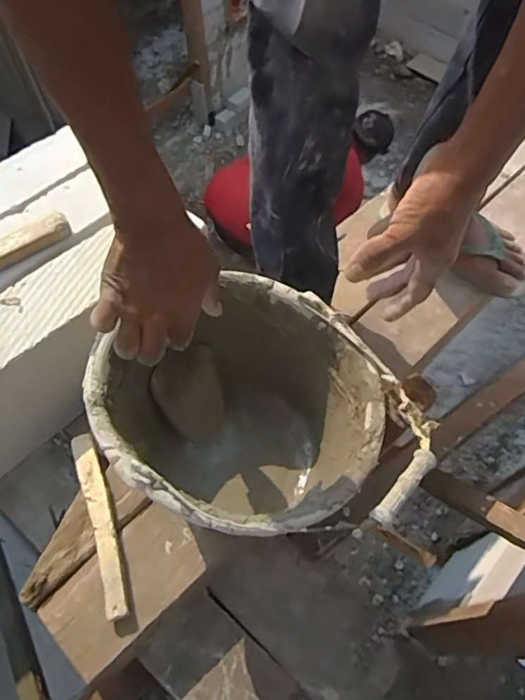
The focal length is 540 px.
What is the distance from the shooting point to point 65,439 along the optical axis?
2.650ft

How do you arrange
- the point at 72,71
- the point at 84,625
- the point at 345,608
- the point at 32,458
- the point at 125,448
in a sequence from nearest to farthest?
the point at 72,71 < the point at 125,448 < the point at 84,625 < the point at 345,608 < the point at 32,458

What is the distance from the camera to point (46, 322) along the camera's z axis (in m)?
0.674

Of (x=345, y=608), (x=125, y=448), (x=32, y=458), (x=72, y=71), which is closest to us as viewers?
(x=72, y=71)

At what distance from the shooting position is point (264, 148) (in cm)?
57.5

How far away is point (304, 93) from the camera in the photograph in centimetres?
52.9

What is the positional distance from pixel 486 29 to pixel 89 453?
66.1 centimetres

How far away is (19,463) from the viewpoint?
2.559 ft

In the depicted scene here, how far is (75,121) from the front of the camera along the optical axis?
404 mm

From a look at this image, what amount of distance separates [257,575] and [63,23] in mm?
645

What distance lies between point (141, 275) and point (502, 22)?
0.427m

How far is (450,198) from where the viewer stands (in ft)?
1.426

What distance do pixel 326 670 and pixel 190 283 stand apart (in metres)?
0.494

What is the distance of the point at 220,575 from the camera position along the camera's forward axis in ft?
2.338

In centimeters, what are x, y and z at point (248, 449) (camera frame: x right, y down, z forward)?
(-1.8, 13.0, 70.0)

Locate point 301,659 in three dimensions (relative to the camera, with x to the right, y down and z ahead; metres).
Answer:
(0.048, 0.380, 0.659)

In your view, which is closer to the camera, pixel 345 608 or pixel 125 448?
pixel 125 448

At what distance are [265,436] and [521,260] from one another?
0.511 meters

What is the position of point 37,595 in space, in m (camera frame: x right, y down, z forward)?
(-0.263, 0.287, 0.628)

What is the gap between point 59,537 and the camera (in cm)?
66.0

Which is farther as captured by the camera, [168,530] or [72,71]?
[168,530]

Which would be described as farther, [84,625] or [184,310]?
[84,625]

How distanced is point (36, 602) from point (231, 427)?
30.6 cm
